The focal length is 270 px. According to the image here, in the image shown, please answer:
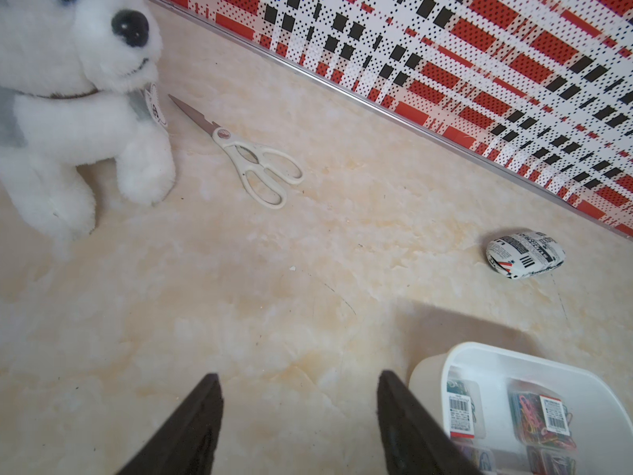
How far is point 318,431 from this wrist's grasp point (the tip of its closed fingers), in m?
0.192

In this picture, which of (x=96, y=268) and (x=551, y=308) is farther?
(x=551, y=308)

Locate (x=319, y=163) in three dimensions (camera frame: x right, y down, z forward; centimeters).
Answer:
(0.4, -9.9, 38.0)

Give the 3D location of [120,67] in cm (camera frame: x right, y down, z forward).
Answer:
(-11.6, -9.4, 14.9)

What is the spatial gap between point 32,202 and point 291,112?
31.5 cm

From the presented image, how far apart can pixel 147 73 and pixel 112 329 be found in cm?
19.2

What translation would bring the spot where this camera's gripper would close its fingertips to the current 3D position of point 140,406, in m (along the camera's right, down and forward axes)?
(-0.134, 0.077, 0.109)

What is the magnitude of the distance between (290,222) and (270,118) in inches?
6.16

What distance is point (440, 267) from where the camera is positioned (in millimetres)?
388

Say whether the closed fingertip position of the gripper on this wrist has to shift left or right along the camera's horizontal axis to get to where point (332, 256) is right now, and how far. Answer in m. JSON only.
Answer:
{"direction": "right", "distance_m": 0.025}

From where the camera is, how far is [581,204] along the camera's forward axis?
2.101 ft

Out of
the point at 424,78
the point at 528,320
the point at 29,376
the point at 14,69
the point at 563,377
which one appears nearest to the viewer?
the point at 14,69

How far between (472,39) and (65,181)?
0.557 metres

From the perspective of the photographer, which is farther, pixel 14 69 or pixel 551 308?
pixel 551 308

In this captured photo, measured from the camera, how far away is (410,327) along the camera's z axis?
0.329 m

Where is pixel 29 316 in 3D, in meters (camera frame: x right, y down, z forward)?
(-0.230, 0.059, 0.198)

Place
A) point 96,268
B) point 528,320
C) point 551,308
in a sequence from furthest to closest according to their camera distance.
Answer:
point 551,308
point 528,320
point 96,268

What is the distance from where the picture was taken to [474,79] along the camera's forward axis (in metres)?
0.480

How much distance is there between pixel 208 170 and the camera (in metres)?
0.309

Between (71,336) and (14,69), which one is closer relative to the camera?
(14,69)

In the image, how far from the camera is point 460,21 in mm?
413

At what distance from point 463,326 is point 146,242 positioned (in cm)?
38.7

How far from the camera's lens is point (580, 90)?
46.8cm

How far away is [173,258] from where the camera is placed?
0.257m

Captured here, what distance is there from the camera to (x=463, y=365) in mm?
310

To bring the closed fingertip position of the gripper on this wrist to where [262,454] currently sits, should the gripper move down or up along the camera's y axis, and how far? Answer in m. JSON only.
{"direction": "down", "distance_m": 0.122}

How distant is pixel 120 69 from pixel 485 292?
1.531ft
